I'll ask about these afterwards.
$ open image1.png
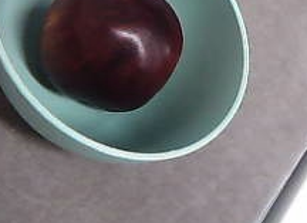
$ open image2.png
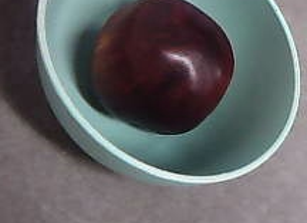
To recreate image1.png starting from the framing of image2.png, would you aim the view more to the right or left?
right

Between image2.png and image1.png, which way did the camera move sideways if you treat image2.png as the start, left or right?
right

